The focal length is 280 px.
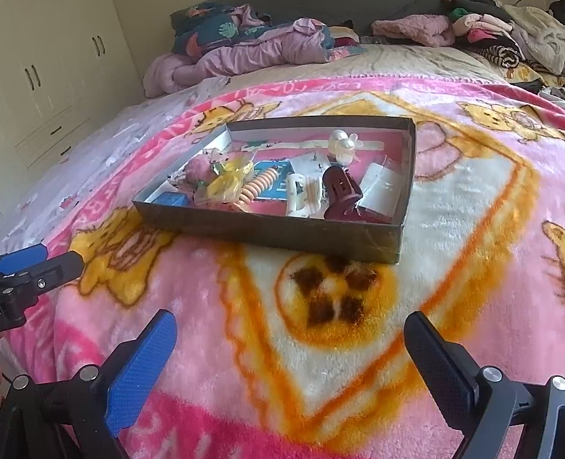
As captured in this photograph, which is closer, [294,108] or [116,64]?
[294,108]

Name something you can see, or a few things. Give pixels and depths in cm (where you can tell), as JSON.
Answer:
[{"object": "clear bag", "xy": [226, 184]}, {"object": "white bow clip", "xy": [341, 142], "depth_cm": 31.7}, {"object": "small blue box", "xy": [168, 199]}, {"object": "dark red hair clip", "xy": [341, 193], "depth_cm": 24.4}, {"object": "shallow dark cardboard box", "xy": [274, 235], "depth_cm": 23.8}]

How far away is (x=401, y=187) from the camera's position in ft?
0.84

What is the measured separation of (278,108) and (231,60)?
93.7 cm

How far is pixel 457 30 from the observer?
107.3cm

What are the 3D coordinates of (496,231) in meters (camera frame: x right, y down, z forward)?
(0.188, 0.001, 0.197)

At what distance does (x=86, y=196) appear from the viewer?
1.639 ft

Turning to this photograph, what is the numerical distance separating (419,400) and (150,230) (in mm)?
331

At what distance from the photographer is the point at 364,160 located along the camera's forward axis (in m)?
0.33

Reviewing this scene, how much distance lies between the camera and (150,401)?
16.8 cm

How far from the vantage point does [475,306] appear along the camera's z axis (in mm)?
159

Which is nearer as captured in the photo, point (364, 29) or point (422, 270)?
point (422, 270)

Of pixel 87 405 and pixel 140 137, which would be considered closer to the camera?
pixel 87 405

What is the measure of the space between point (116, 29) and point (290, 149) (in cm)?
299.6

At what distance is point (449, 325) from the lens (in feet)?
0.52

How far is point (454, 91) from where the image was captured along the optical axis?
1.693ft

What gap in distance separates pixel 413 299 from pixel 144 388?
0.18m

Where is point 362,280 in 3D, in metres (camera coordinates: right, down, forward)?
(0.060, 0.039, 0.204)
